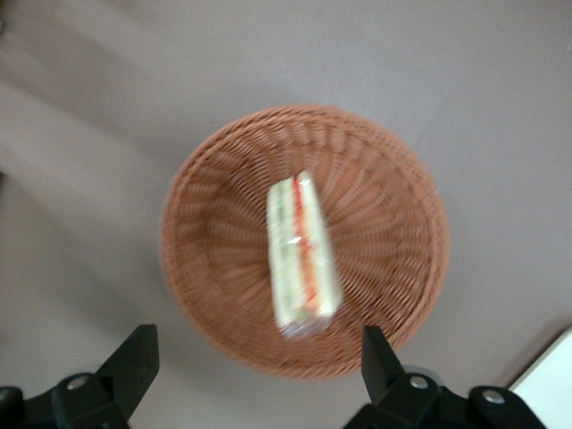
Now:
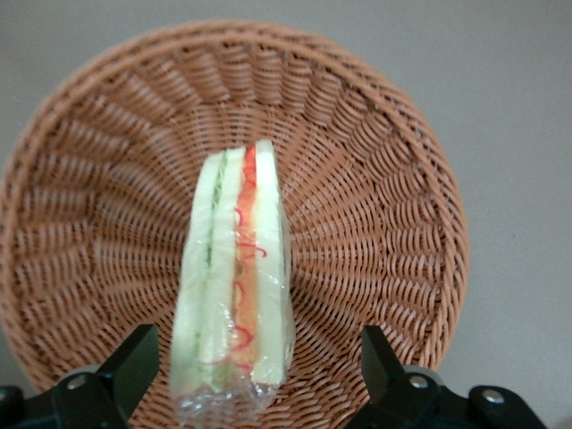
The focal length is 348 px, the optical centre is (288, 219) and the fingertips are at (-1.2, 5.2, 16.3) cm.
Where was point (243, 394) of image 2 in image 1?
[314, 323]
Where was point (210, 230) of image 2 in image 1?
[281, 239]
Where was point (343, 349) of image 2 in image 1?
[378, 293]
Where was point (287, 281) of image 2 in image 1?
[331, 259]
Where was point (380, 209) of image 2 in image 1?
[388, 199]
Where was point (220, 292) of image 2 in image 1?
[293, 274]
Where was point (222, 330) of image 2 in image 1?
[298, 292]
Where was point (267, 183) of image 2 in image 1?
[310, 203]
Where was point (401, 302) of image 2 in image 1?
[407, 270]
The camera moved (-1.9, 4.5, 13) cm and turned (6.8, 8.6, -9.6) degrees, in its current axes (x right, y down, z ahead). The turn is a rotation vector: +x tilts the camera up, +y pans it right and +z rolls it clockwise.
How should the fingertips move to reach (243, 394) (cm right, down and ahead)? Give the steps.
In image 1: (314, 323)
Lens distortion: small
With the camera's turn undone = (314, 323) rotated by (-6.8, -8.6, 9.6) degrees = (240, 369)
Disparity in y = 369 - 394 = -25 px
Pixels from centre = 369 - 219 = 150 px
Depth = (focal length × move down - pixels from centre × move ahead) / disparity = (348 × 4.5 - 150 × 13) / (-25) = (1566 - 1950) / (-25) = -384 / (-25) = 15.4 cm
Right of the camera = (x - centre x) × depth / focal length = (243 - 288) × 15.4 / 348 = -2.0 cm
Down from the camera = (y - centre y) × depth / focal length = (394 - 219) × 15.4 / 348 = 7.7 cm
From the fingertips = (right, down, depth) - fingertips = (-2.0, 7.7, 15.4) - (-1.2, 5.2, 16.3) = (-0.8, 2.5, -0.9) cm
Between the fingers? no
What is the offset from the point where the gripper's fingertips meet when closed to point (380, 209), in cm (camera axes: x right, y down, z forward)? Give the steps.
In image 1: (388, 199)
Lens distortion: small
With the camera's turn undone = (388, 199) rotated by (-6.8, -8.6, 9.6) degrees = (332, 252)
Disparity in x = 332 - 380 = -48 px
Pixels from centre = 332 - 288 = 44 px
Depth = (focal length × move right - pixels from centre × move ahead) / disparity = (348 × (-1.9) - 44 × 13) / (-48) = (-661.2 - 572) / (-48) = -1233.2 / (-48) = 25.7 cm
Right of the camera = (x - centre x) × depth / focal length = (380 - 288) × 25.7 / 348 = 6.8 cm
Down from the camera = (y - centre y) × depth / focal length = (209 - 219) × 25.7 / 348 = -0.7 cm
From the fingertips = (right, down, depth) - fingertips = (6.8, -0.7, 25.7) - (-1.2, 5.2, 16.3) = (8.0, -5.9, 9.4) cm
Between the fingers? no
